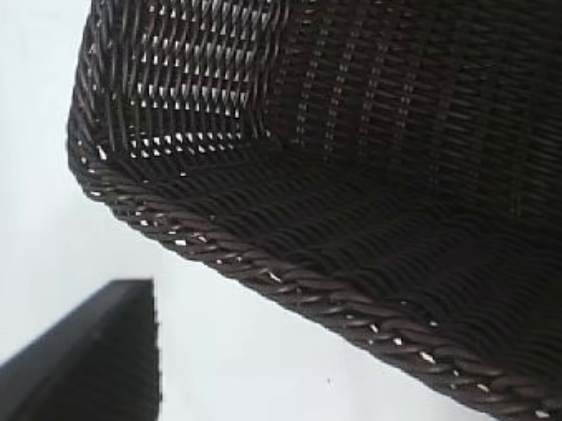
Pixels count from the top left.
Input: Does the spot at pixel <123, 343> lie farther from the camera than the spot at pixel <85, 153>? Answer in JSON.
Output: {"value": false}
Input: Does the spot at pixel <353, 67> lie farther from the camera than the spot at pixel <173, 221>? Answer in JSON.
Output: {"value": true}
Input: What is the depth value of the spot at pixel <390, 32>? Measure in centimetres. Answer in JSON.
Output: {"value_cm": 39.2}
